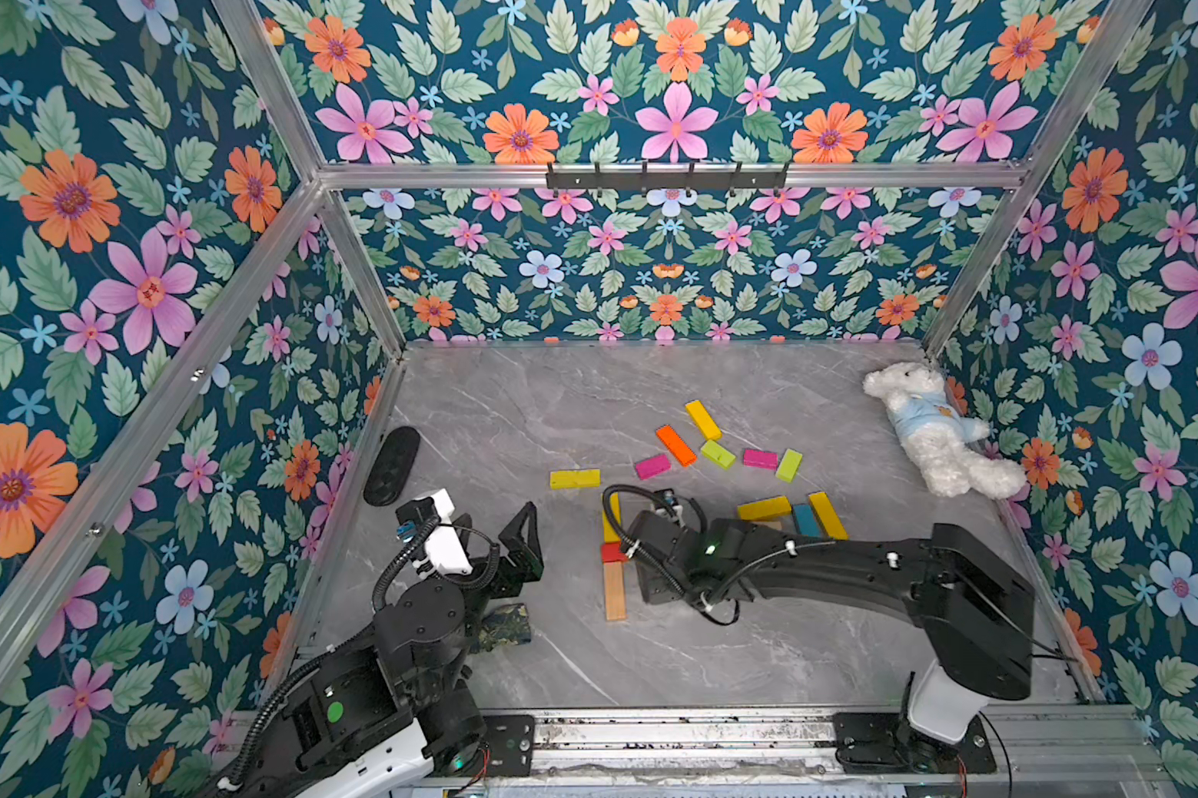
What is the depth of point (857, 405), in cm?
112.0
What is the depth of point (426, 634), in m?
0.47
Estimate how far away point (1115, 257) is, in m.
0.80
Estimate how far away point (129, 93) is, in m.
0.63
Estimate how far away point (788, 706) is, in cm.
79.4
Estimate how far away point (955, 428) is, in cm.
100.4
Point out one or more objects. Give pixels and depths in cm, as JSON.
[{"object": "yellow block at back", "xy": [701, 416], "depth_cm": 109.4}, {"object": "yellow flat block", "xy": [590, 478], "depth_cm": 101.4}, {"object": "metal base rail", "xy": [1053, 743], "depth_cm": 76.7}, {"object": "left aluminium frame bar", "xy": [9, 627], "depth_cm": 47.7}, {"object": "black hook rail", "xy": [692, 179], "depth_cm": 93.5}, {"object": "white teddy bear", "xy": [921, 408], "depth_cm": 99.2}]
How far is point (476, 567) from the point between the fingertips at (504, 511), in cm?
10.7
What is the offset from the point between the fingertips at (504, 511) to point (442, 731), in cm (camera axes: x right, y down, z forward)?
-6.2, 24.2, -4.0
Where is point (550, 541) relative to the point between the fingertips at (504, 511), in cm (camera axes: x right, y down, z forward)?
1.7, 10.1, 25.2
